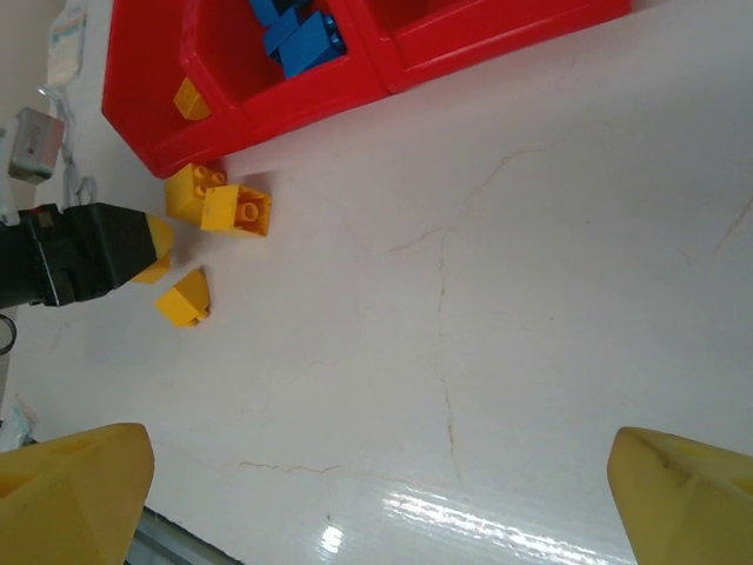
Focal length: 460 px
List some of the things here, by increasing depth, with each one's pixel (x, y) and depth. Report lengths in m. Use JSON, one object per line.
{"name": "red plastic bin", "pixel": [411, 44], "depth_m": 0.234}
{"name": "blue toy block", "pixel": [318, 41], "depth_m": 0.287}
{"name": "red plastic bin", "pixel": [222, 54], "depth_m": 0.301}
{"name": "blue toy block", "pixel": [291, 20], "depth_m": 0.305}
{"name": "yellow toy block", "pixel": [237, 210], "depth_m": 0.330}
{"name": "yellow toy block", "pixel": [186, 304], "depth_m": 0.358}
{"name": "yellow toy block", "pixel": [186, 191], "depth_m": 0.360}
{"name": "red plastic bin", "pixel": [145, 73], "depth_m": 0.383}
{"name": "yellow toy block", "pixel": [190, 102], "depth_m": 0.387}

